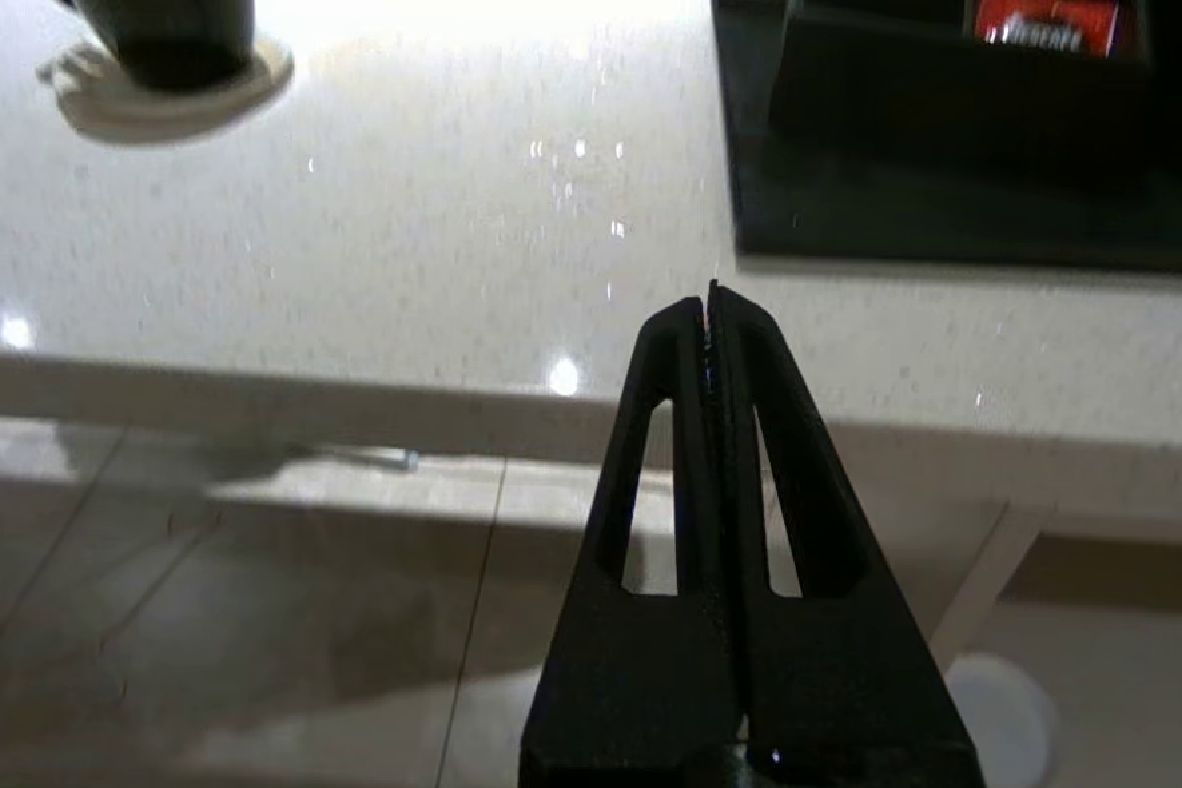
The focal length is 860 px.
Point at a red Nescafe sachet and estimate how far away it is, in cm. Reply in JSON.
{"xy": [1027, 16], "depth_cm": 40.1}
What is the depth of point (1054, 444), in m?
0.282
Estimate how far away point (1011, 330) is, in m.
0.312
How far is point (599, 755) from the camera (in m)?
0.068
